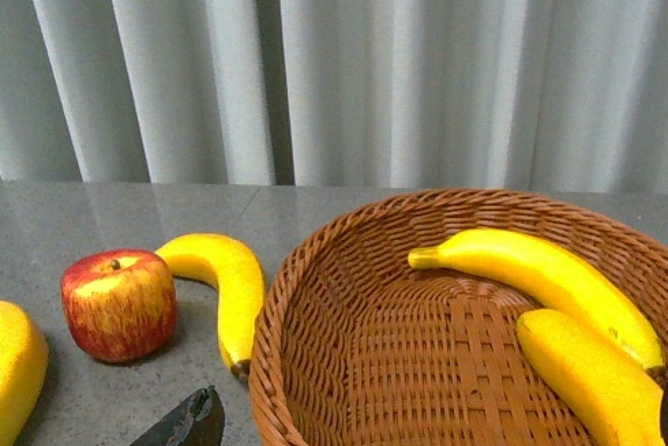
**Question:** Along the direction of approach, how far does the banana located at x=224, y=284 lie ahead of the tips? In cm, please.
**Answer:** 25.2

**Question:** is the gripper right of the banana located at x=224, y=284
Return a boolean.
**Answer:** true

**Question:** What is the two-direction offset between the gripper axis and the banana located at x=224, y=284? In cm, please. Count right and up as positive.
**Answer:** [-12.0, -12.6]

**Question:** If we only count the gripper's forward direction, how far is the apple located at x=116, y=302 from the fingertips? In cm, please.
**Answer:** 20.3

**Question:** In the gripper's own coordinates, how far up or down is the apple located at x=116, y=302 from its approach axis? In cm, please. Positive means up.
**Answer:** -11.0

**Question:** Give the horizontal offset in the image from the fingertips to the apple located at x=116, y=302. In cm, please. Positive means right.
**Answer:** -17.2

